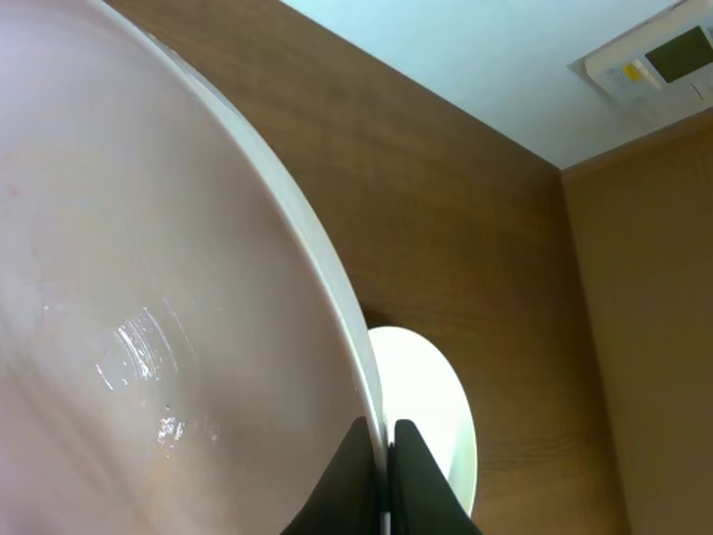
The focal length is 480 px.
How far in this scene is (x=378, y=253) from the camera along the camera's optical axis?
16.93 inches

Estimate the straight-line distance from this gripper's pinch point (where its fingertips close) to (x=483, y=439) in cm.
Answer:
40.1

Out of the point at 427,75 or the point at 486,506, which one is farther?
the point at 427,75

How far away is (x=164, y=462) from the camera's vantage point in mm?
143

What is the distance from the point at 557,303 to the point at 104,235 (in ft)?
2.016

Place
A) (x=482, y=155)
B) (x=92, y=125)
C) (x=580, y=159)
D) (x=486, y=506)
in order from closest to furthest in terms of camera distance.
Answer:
(x=92, y=125) → (x=486, y=506) → (x=482, y=155) → (x=580, y=159)

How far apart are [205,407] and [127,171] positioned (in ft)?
0.213

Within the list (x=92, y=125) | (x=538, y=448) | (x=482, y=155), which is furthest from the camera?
(x=482, y=155)

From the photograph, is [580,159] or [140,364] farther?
[580,159]

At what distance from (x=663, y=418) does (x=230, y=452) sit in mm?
676

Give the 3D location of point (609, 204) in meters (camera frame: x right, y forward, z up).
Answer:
(0.383, 0.705, 0.095)

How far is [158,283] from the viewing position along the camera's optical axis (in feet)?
0.423

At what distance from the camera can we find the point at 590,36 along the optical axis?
49.2 cm

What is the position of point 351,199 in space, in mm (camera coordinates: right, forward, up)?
(-4, 428, 60)

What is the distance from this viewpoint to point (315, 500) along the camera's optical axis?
0.063m

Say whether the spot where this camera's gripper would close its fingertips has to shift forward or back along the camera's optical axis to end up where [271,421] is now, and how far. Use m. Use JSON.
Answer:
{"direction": "forward", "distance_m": 0.029}

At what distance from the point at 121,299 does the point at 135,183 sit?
34 millimetres

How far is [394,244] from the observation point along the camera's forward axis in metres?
0.449

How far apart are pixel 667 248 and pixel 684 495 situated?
0.323m

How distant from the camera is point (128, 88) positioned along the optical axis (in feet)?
0.362

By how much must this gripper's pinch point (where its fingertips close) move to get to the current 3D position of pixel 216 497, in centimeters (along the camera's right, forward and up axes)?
(-4.4, 4.3, -3.1)

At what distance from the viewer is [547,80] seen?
1.832ft

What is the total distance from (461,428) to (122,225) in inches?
14.51

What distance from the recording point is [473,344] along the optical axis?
1.592 ft

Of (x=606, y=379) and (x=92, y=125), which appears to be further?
(x=606, y=379)

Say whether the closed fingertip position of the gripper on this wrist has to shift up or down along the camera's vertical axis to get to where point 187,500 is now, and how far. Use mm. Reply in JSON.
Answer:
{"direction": "down", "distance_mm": 33}

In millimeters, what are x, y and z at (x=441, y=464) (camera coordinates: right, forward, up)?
(74, 411, -170)
